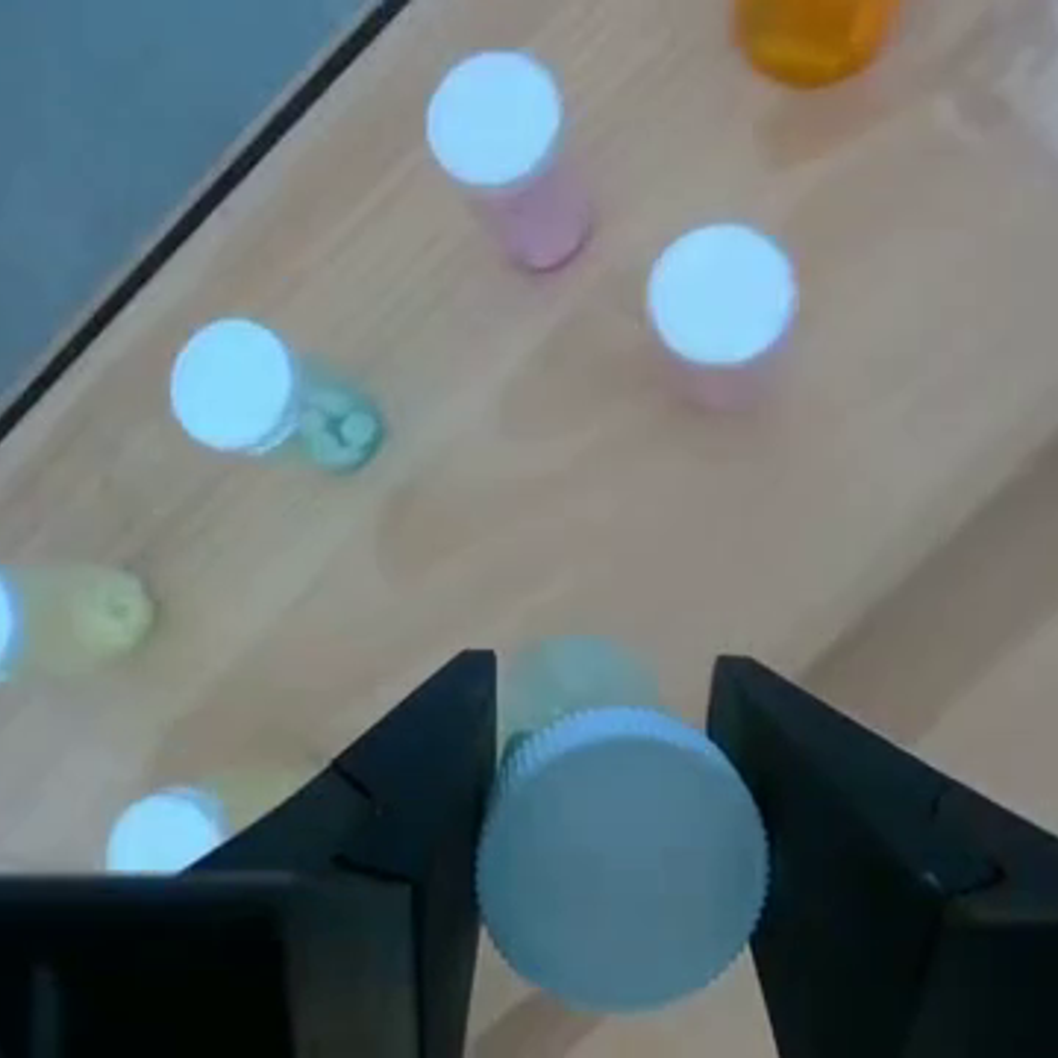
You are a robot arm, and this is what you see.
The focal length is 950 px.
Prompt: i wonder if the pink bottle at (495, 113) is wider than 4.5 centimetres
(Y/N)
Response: N

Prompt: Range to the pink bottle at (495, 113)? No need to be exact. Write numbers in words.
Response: eighteen centimetres

